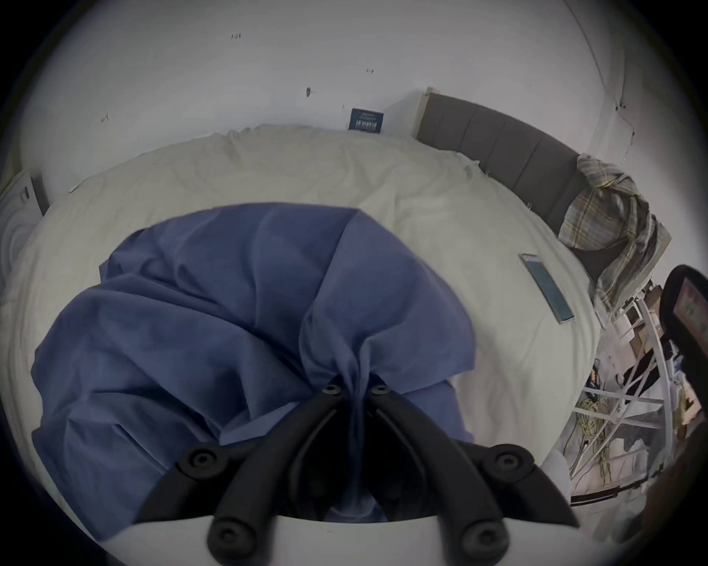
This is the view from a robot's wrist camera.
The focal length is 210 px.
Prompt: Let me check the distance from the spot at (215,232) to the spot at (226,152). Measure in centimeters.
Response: 41.5 cm

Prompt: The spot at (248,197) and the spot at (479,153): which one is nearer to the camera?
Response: the spot at (248,197)

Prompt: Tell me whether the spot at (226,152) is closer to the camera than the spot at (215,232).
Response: nope

